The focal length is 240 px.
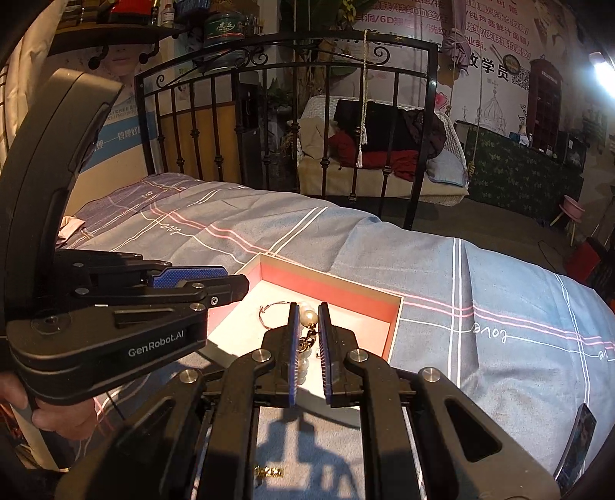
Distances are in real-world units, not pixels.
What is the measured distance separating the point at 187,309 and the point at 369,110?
1.644 metres

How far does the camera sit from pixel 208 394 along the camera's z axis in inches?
2.41

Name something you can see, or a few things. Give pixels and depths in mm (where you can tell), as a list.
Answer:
- thin silver bracelet (269, 310)
- pearl necklace (309, 316)
- open pink-lined box (338, 288): 294 mm
- phone (576, 447)

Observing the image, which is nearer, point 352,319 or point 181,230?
point 352,319

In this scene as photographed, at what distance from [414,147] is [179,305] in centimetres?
152.3

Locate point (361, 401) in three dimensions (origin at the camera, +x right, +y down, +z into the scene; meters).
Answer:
(0.017, 0.048, 0.062)

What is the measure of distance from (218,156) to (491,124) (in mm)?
2657

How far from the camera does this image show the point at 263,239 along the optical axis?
421 millimetres

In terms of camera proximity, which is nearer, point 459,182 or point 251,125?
point 459,182

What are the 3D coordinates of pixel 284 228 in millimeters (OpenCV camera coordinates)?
(-42, -38, 449)

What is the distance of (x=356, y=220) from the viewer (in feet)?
1.574

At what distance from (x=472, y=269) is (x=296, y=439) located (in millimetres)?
383

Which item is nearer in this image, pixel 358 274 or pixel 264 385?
pixel 264 385

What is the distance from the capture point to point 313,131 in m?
1.437

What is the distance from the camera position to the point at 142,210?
52.3 centimetres

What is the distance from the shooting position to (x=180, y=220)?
47.7cm

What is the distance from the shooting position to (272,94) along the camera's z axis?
186.4 cm

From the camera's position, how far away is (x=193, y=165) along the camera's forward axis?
95.0 cm
